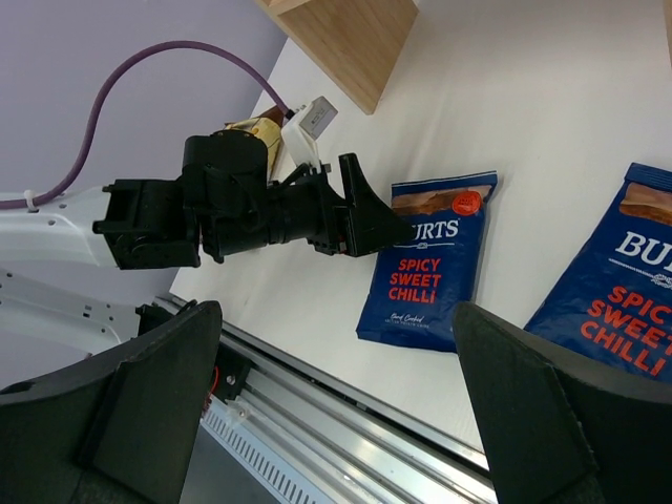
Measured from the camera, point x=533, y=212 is 0.399 meters away.
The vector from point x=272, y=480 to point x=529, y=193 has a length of 0.430 meters.
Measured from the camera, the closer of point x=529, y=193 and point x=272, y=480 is point x=529, y=193.
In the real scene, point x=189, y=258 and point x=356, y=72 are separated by 0.379 meters, point to point.
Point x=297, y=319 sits 0.563 meters from the camera.
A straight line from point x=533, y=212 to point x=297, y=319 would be 0.324 meters long.
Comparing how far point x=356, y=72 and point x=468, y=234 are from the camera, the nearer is point x=468, y=234.
